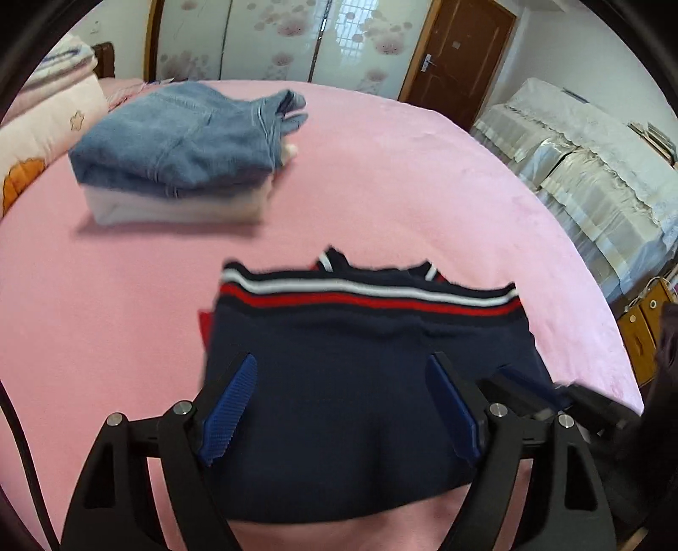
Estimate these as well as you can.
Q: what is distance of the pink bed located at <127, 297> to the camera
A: 0.185 m.
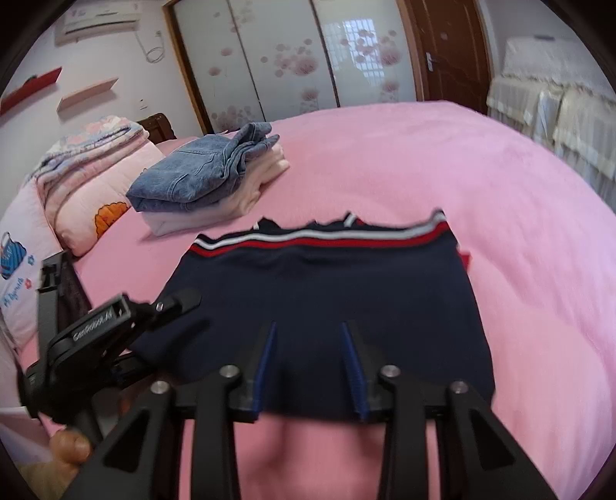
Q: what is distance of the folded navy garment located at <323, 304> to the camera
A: 0.187 m.
